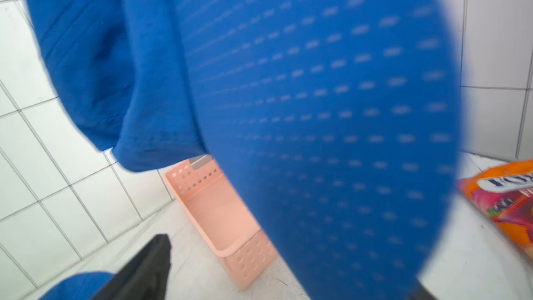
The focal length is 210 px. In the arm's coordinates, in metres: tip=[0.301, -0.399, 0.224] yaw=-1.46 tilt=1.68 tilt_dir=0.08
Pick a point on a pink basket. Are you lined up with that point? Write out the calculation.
Pink basket: pixel (238, 242)
Going straight down, the gripper lands: below the image
Gap right in the image ≈ -0.053 m
Gap up in the image ≈ 0.125 m
Image right, in the arm's axes = (cos(yaw), sin(yaw)) = (cos(-1.46), sin(-1.46)) = (0.111, -0.994)
Image up, in the arm's axes = (-sin(yaw), cos(yaw)) = (0.994, 0.111)
Move = gap right × image right + gap up × image up = -0.053 × (0.111, -0.994) + 0.125 × (0.994, 0.111) = (0.118, 0.067) m
New position = tip + move = (0.301, -0.399) + (0.118, 0.067) = (0.419, -0.332) m
Length of the move = √(0.118² + 0.067²) = 0.136 m
Lined up (within 0.02 m)? 0.136 ≥ 0.02, so no
